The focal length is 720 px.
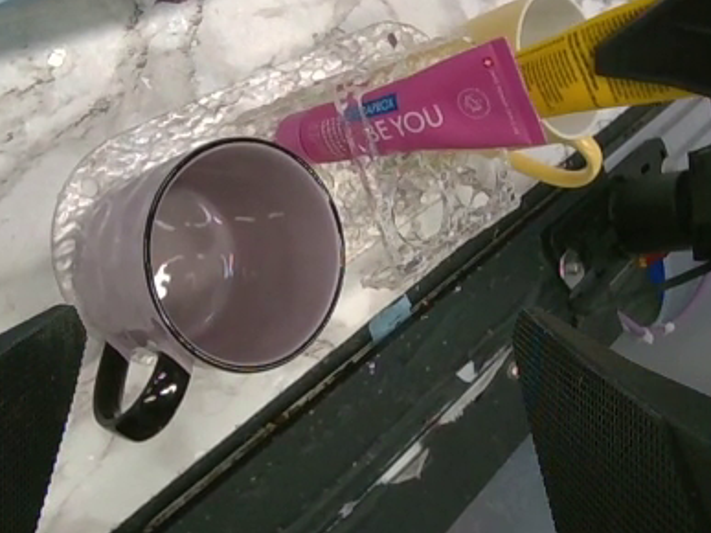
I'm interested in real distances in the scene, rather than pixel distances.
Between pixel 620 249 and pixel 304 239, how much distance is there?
0.367m

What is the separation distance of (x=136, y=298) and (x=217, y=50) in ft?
0.559

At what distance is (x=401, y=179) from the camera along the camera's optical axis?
0.448 metres

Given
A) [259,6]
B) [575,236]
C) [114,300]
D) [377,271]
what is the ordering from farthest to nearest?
[575,236] > [377,271] > [259,6] > [114,300]

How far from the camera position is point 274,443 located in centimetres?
38.3

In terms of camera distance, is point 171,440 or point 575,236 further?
point 575,236

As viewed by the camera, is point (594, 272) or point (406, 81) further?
point (594, 272)

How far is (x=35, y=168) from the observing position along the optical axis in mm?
308

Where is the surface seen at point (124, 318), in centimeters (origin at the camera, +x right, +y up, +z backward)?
(-8.8, -2.0, -27.1)

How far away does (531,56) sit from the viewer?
0.983 ft

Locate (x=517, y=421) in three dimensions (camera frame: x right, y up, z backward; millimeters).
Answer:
(111, -107, -505)

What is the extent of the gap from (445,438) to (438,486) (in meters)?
0.029

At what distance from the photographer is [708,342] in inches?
27.07

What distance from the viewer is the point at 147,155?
13.44 inches

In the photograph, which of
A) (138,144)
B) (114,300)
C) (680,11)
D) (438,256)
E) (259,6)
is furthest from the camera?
(438,256)

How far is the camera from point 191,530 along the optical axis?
0.350 metres

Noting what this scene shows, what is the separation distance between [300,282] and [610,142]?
39.9cm

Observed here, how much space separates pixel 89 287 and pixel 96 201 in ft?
0.142

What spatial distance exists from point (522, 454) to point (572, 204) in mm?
195

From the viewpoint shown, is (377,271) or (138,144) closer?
(138,144)

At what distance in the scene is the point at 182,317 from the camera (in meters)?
0.337

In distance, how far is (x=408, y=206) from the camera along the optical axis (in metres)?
0.451

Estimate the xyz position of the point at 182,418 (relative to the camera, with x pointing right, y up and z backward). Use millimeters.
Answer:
(-83, -73, -348)
